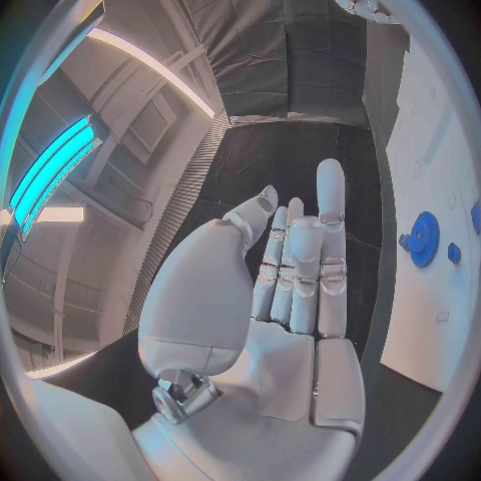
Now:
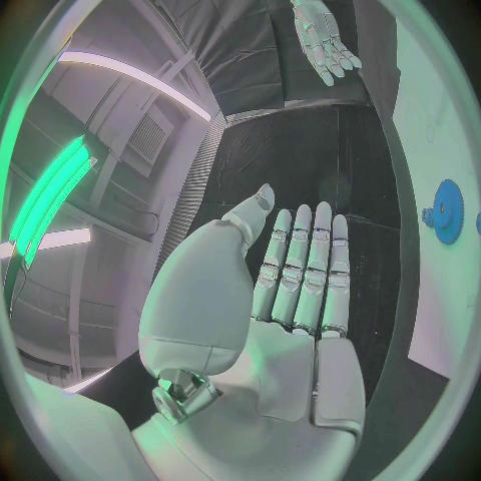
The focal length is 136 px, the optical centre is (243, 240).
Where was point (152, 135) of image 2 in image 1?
[154, 123]
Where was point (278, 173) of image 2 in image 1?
[274, 181]
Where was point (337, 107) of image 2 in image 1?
[337, 126]
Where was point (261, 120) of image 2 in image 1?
[263, 127]
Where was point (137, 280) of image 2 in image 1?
[126, 266]
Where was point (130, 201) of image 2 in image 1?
[126, 186]
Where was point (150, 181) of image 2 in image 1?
[148, 169]
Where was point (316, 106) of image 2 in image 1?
[318, 122]
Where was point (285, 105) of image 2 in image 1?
[288, 116]
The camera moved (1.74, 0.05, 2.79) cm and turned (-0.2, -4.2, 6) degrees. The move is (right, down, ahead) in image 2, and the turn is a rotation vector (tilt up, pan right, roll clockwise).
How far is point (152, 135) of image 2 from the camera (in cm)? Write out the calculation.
Same point in image 1: (154, 123)
Lens distortion: too large to triangulate
Depth ≈ 145.5 cm
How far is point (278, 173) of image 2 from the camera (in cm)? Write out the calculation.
Same point in image 1: (274, 181)
Lens distortion: too large to triangulate
Depth ≈ 85.0 cm
